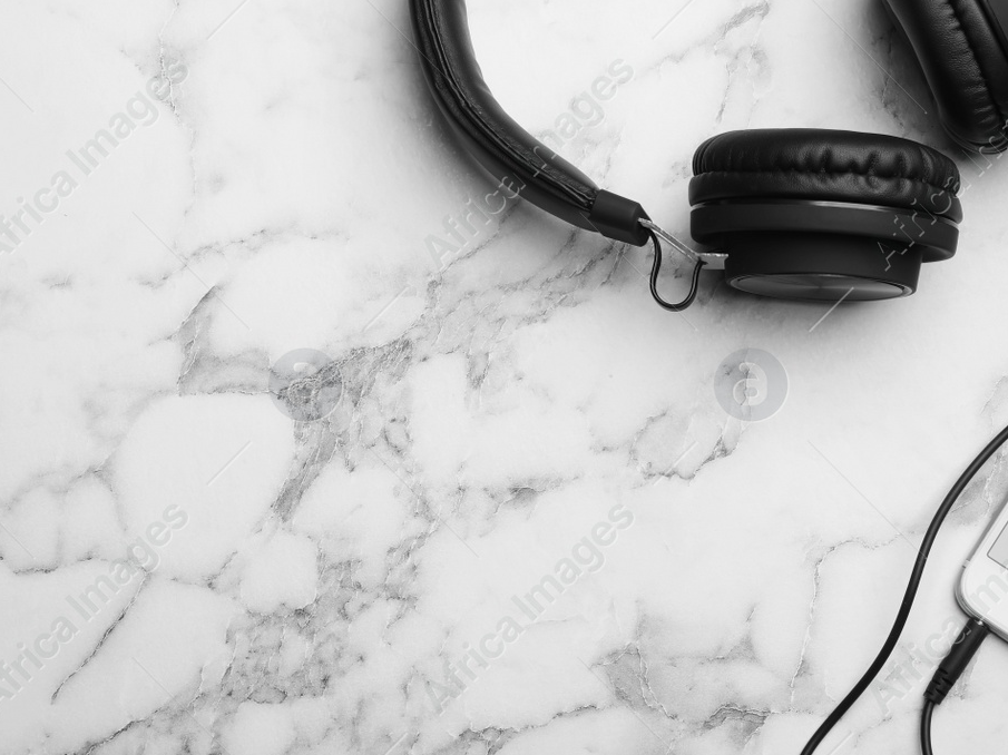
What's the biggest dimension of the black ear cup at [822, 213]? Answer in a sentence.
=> The actual length of the black ear cup at [822, 213] is close to 73 millimeters.
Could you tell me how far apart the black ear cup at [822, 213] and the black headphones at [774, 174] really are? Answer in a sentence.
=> Measured in 3D, the distance from the black ear cup at [822, 213] to the black headphones at [774, 174] is 17 millimeters.
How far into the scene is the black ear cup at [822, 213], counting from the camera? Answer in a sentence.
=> Relative to the camera, the black ear cup at [822, 213] sits at a depth of 397 millimeters.
